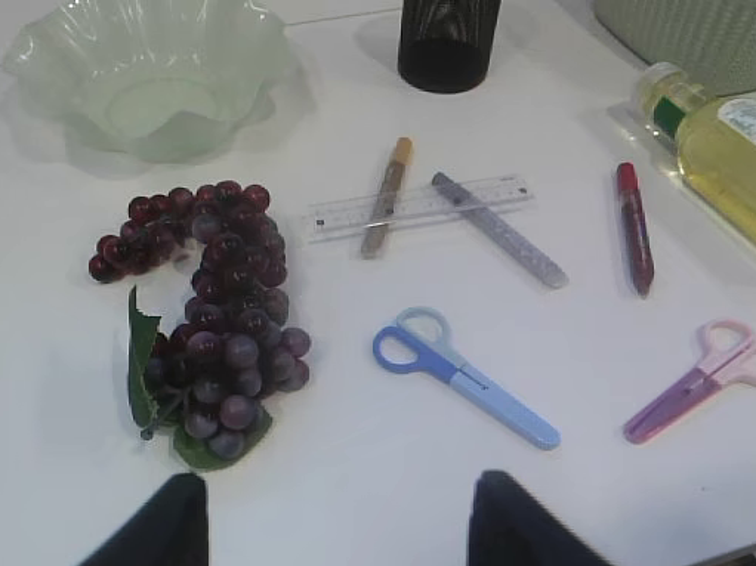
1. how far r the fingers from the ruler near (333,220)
Approximately 419 mm.
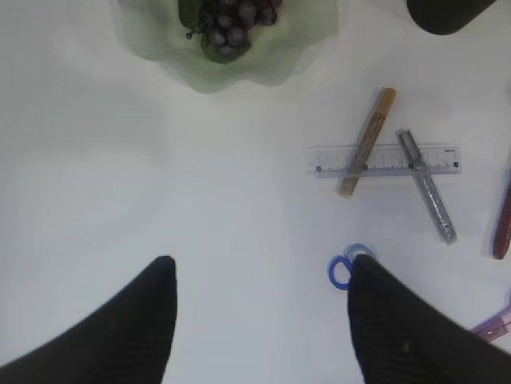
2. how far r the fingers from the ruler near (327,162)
Approximately 322 mm.
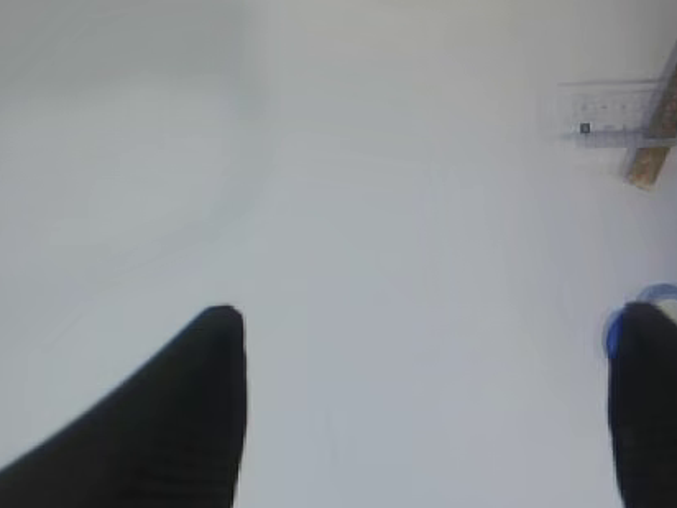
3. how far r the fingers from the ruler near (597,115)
Approximately 323 mm.
